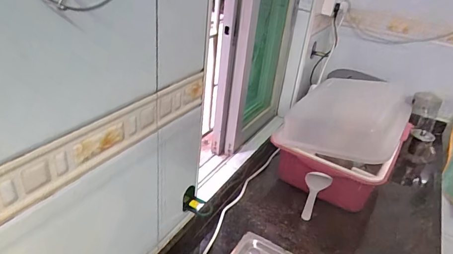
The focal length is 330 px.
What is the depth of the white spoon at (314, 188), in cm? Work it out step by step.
Edges: (328, 174), (301, 219)
True size across the line of sight ~ 14.9 cm
Size in pixels = sqrt((328 - 301)**2 + (219 - 174)**2) = 52 px
Distance from the camera = focal length * true size / size in pixels = 330 * 14.9 / 52 = 94.6 cm
